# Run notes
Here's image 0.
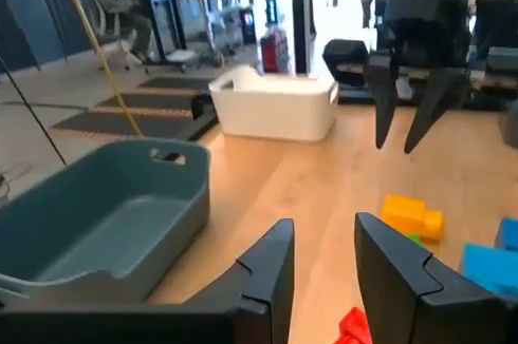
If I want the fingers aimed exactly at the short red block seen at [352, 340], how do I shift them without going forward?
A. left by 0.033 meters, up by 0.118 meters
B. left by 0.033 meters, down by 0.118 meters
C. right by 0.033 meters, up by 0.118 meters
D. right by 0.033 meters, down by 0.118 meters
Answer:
D. right by 0.033 meters, down by 0.118 meters
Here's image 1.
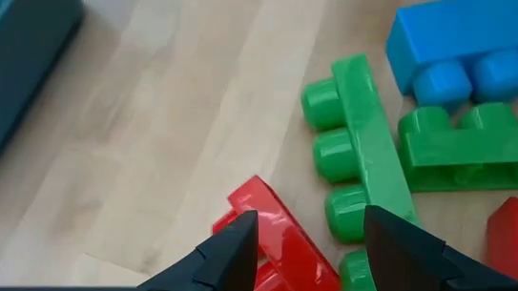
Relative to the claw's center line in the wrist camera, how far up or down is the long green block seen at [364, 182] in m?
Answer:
Up by 0.005 meters
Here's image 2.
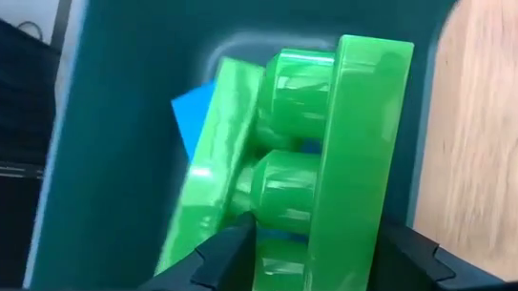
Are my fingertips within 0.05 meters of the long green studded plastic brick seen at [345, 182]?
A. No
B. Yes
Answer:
B. Yes
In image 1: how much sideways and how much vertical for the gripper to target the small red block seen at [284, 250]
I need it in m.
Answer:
Left by 0.007 meters, down by 0.020 meters
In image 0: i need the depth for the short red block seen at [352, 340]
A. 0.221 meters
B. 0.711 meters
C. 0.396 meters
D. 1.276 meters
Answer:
A. 0.221 meters
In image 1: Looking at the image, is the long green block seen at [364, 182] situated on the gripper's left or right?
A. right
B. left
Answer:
A. right
